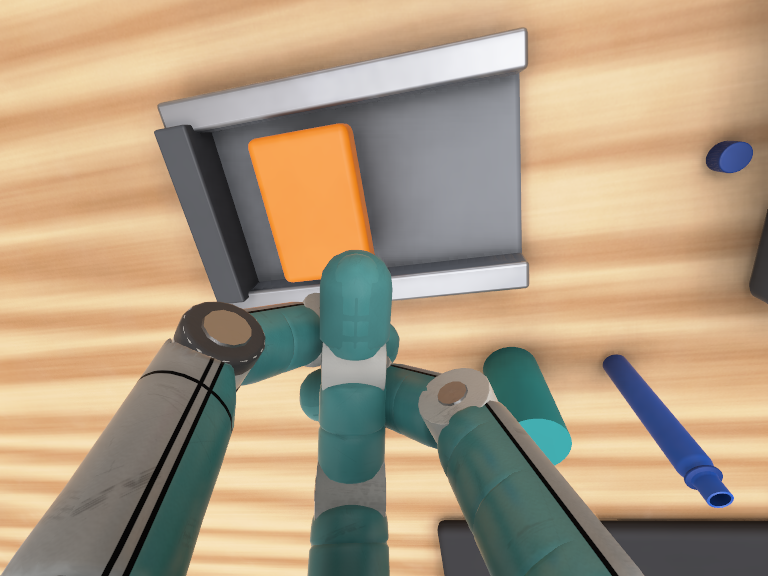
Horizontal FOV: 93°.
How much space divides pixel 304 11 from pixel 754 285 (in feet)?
1.124

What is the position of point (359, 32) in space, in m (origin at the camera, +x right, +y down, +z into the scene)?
(-0.015, -0.154, 0.221)

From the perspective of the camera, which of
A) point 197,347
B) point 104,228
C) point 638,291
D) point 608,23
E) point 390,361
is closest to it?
point 197,347

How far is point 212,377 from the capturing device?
0.068 meters

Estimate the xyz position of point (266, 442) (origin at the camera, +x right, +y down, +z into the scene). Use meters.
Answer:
(-0.120, 0.157, 0.373)

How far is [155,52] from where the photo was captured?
0.781 ft

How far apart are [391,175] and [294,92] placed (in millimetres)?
76

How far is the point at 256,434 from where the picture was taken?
37.0 centimetres

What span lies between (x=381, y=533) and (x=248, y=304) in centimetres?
21.8

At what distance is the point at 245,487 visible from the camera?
40.6cm

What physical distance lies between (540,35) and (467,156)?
0.076 metres

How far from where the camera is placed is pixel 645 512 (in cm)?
35.5

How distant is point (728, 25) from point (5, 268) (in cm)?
54.9

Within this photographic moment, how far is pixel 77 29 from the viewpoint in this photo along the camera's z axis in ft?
0.780

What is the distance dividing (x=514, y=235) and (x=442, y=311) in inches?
3.15

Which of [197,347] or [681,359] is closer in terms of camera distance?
[197,347]

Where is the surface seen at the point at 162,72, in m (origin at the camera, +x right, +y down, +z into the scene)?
(-0.147, -0.143, 0.242)

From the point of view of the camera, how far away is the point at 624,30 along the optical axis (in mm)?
207

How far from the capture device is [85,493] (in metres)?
0.047

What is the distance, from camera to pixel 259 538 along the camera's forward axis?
1.450 feet

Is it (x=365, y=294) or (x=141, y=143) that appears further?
(x=141, y=143)

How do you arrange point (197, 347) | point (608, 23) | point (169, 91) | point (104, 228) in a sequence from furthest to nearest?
1. point (104, 228)
2. point (169, 91)
3. point (608, 23)
4. point (197, 347)

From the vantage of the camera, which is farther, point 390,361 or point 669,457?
point 669,457
